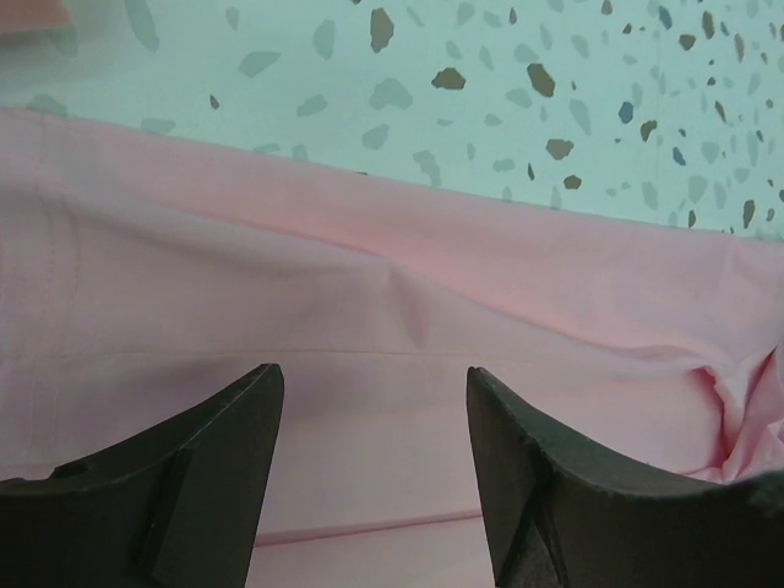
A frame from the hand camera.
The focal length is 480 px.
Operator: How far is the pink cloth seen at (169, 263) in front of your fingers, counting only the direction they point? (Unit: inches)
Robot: 1.5 in in the pointing direction.
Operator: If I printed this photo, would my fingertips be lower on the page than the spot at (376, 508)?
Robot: No.
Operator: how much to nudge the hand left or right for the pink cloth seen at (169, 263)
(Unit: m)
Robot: My estimate is 0.071 m left.
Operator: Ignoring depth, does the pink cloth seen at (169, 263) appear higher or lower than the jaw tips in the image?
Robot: The pink cloth seen at (169, 263) is higher in the image.
